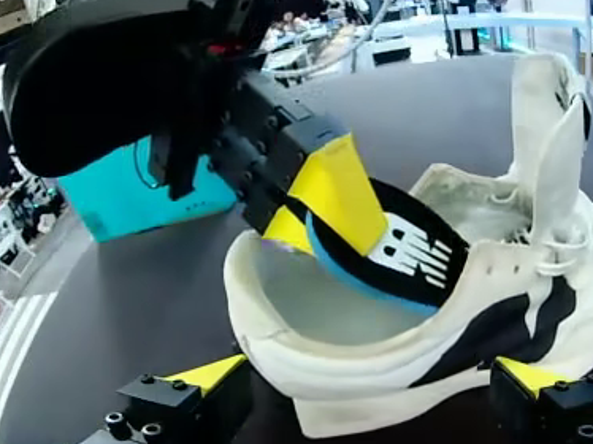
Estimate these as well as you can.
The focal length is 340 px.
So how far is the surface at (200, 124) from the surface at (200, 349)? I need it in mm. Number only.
203
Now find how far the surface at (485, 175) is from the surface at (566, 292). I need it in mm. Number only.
251
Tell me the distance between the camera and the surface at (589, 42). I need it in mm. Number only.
850
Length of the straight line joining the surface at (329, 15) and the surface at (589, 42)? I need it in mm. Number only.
4623
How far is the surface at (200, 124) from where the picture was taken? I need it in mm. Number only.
135
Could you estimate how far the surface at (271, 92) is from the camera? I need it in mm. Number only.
117
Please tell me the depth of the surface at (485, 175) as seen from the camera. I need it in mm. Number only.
328
